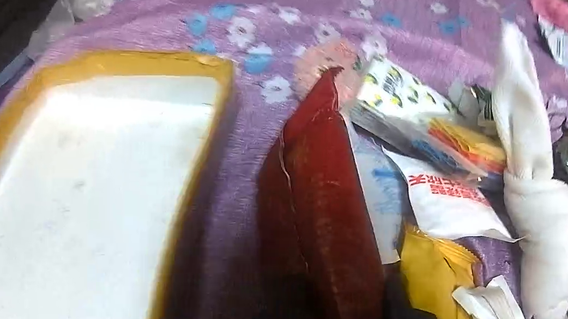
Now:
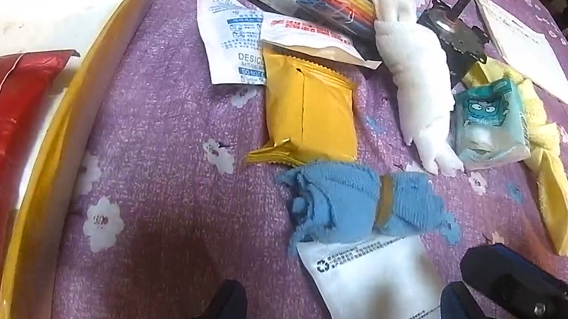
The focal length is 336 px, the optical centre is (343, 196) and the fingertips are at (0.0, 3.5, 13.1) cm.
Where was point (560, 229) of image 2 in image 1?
out of view
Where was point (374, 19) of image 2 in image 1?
[504, 169]
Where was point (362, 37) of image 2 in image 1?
[488, 188]
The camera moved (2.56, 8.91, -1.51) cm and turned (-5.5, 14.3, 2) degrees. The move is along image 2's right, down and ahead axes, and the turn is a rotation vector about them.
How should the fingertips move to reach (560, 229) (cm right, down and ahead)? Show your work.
Same point in image 1: out of view, so can't triangulate
Depth by eye: about 24.1 cm
Right of the camera: about 18.5 cm
Down from the camera: about 2.9 cm
From the fingertips = (right, down, depth) - fingertips = (18.5, 2.9, 24.1) - (0.0, 3.5, 13.1) = (18.5, -0.6, 11.0) cm
Is that point where the fingertips would close? no
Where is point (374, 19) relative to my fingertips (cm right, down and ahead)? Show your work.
Same point in image 1: (504, 169)
Lens distortion: too large to triangulate
Depth by eye: about 21.5 cm
Right of the camera: about 2.2 cm
Down from the camera: about -12.7 cm
From the fingertips = (right, down, depth) - fingertips = (2.2, -12.7, 21.5) - (0.0, 3.5, 13.1) = (2.2, -16.2, 8.4) cm
Is that point where the fingertips would close? no
